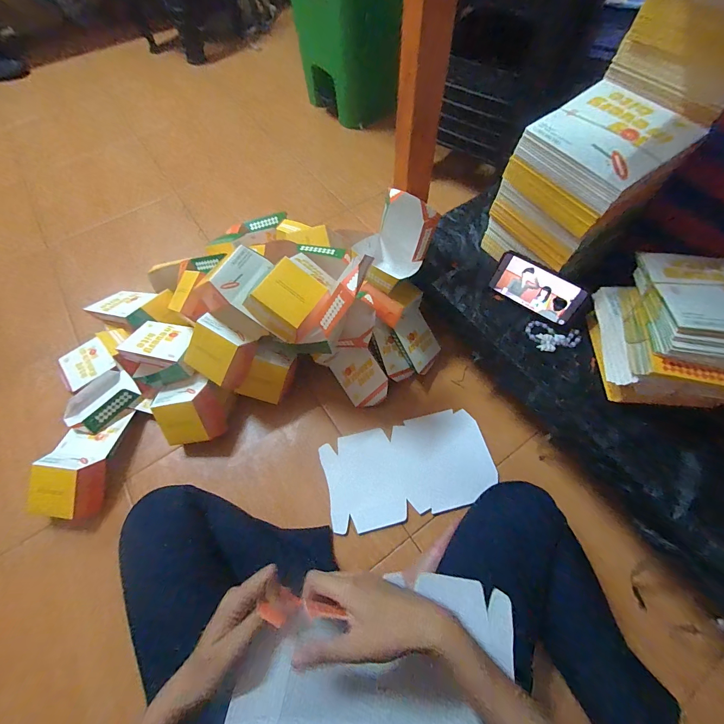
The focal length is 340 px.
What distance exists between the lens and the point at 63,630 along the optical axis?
22.06 inches

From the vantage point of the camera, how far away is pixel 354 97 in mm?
1142

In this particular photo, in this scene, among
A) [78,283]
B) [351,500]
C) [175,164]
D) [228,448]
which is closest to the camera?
[351,500]

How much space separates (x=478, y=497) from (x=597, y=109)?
633 mm

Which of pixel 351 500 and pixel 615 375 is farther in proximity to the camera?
pixel 351 500

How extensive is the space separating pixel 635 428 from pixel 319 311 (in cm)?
51.4

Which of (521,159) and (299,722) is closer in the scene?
(299,722)

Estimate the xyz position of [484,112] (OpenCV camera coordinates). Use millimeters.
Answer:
(305, -619, 840)

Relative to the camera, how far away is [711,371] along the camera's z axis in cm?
43.3

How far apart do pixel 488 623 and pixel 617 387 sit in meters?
0.40

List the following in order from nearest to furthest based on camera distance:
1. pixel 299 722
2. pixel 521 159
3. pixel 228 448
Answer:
pixel 299 722 < pixel 521 159 < pixel 228 448

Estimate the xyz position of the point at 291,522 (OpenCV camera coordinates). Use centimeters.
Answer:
(-12.7, 29.0, 60.9)

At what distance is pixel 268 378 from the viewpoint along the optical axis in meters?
0.66

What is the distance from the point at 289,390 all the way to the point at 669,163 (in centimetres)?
70.9

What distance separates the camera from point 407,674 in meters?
0.36

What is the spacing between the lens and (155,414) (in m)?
0.62

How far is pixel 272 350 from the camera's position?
66.2 cm

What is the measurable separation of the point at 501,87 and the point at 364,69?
497mm

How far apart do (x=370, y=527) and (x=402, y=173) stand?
24.04 inches

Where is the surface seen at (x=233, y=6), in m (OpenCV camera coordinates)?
(-0.571, -1.582, 1.504)

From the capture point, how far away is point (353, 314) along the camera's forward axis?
2.069 feet

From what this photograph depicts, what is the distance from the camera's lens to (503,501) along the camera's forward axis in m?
0.57

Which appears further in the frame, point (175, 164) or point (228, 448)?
point (175, 164)
